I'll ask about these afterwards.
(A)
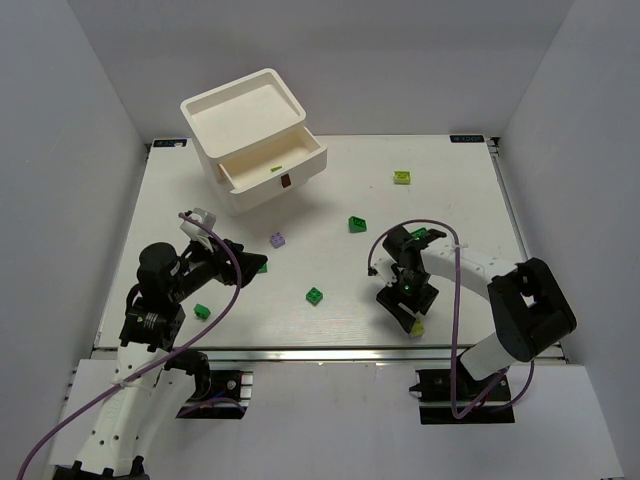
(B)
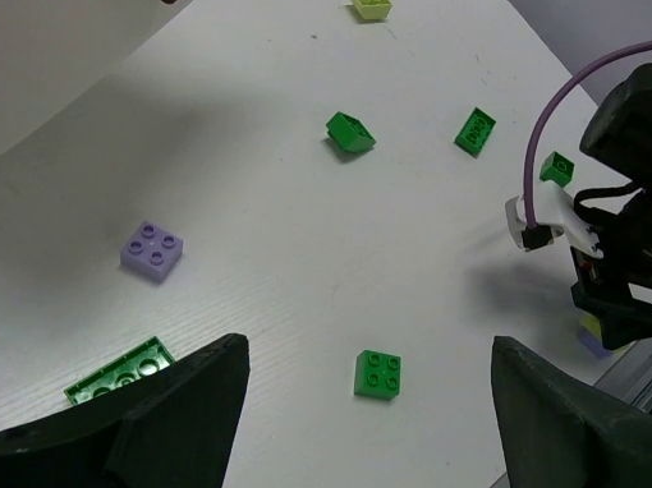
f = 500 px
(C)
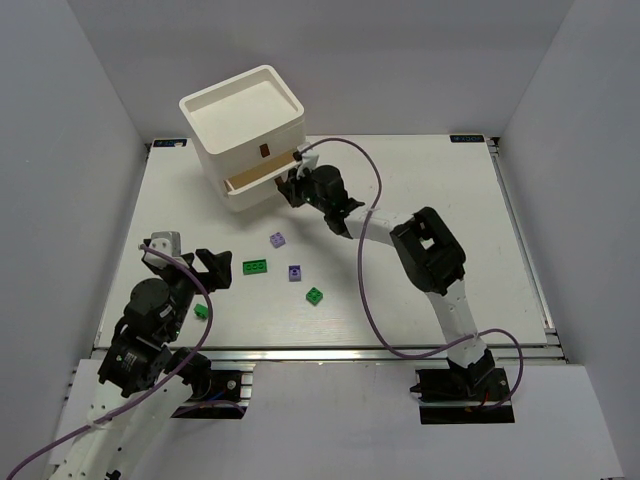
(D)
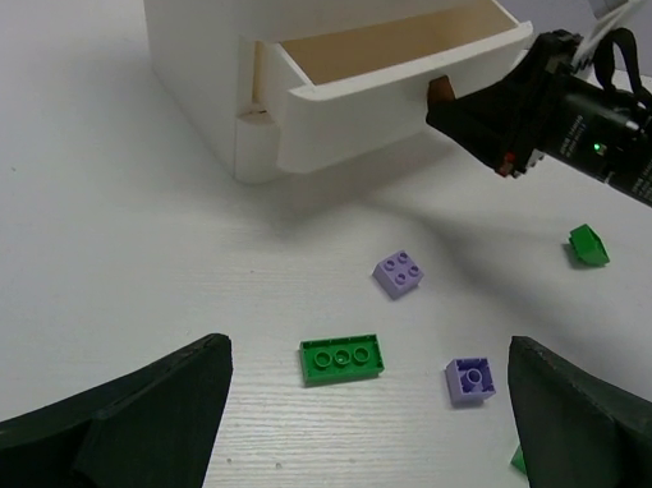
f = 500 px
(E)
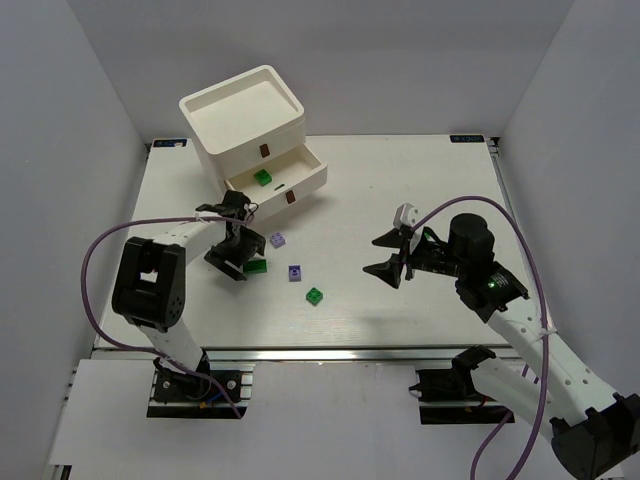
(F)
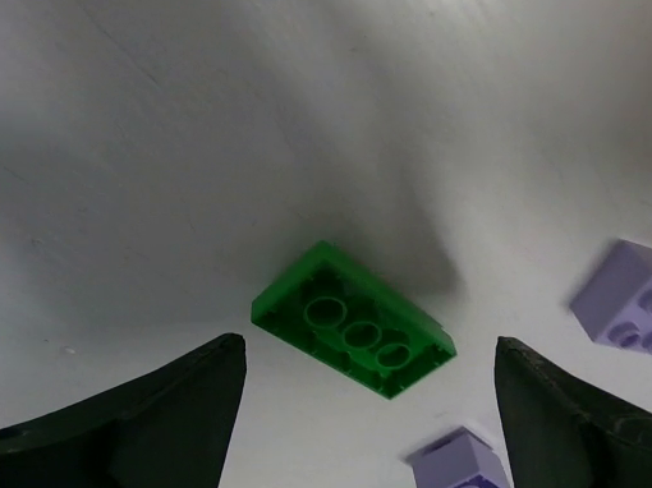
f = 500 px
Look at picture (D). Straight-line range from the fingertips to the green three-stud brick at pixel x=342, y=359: 10.3 in.
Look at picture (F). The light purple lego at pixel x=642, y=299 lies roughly 3.5 in from the fingertips.
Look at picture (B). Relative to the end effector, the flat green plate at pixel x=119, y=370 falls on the left.
